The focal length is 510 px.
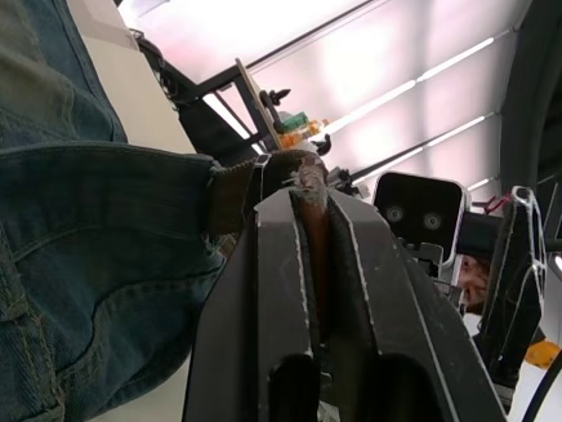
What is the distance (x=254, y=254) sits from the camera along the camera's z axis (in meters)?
0.075

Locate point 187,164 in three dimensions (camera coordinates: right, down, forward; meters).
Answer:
(-0.042, -0.021, 0.226)

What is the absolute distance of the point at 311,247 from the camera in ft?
0.277

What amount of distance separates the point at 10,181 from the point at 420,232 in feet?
0.581

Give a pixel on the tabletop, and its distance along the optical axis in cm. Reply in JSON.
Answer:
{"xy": [108, 26], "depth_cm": 56.6}

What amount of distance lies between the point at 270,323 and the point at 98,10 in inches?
23.07

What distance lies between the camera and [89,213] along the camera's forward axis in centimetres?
22.1

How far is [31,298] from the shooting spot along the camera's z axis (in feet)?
0.625

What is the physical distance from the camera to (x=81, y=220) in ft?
0.721

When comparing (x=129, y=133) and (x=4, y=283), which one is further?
(x=129, y=133)

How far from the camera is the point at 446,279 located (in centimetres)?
23.3

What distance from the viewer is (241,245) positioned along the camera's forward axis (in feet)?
0.256

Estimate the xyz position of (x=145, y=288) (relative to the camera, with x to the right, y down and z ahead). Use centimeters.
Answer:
(-6.8, 3.8, 25.2)

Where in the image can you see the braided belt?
(310,182)

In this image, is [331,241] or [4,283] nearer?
[331,241]

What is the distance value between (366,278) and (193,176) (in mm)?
169

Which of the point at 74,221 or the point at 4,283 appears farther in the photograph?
the point at 74,221

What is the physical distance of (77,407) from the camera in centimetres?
20.3
